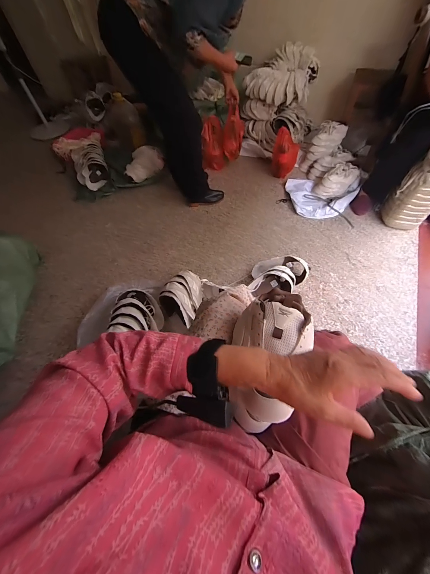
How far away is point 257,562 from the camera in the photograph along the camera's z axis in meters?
0.198

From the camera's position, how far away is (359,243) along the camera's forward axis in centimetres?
118.3

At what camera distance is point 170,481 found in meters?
0.213

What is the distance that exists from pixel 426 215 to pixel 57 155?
228.3cm

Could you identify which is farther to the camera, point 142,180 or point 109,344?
point 142,180

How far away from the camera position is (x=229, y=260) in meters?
1.163

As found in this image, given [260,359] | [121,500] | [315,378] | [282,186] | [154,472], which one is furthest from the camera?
[282,186]

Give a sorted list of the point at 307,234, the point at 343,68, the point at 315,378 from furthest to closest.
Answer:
1. the point at 343,68
2. the point at 307,234
3. the point at 315,378

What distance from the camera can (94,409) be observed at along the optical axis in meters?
0.220

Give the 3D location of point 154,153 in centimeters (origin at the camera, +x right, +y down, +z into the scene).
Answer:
(-41.7, -92.8, 159.2)

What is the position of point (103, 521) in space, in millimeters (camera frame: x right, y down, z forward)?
(-79, 167, 163)

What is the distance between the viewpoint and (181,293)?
90.2 cm

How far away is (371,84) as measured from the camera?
1.368m

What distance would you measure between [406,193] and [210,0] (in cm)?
111.0

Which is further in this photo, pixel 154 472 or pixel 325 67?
pixel 325 67

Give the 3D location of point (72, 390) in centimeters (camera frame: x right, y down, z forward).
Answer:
(-13.8, 10.0, 22.1)

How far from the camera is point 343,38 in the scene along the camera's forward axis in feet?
5.064

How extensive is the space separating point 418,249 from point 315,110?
4.827 feet

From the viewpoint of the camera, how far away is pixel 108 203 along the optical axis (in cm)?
147.4

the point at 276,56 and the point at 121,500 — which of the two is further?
the point at 276,56

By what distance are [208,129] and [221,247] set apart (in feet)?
2.695

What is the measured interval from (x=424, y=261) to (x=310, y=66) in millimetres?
1370

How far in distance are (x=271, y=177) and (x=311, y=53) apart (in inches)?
30.11
